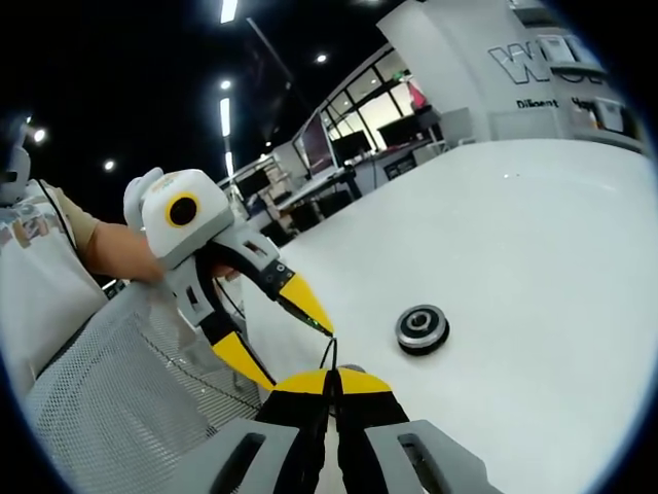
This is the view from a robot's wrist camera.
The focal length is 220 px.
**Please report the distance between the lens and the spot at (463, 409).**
~10 centimetres.

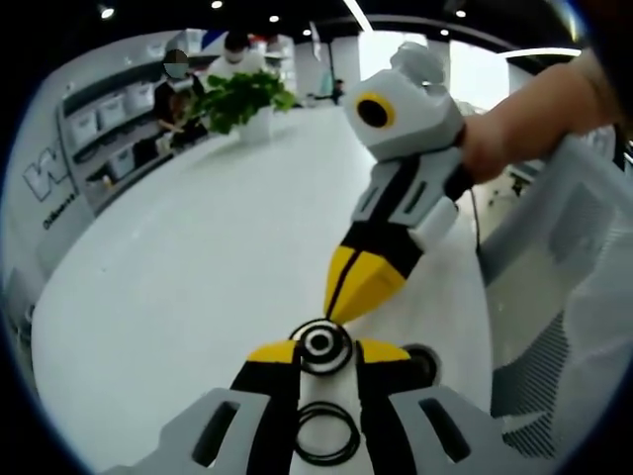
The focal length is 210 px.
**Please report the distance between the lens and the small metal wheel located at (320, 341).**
~14 centimetres.

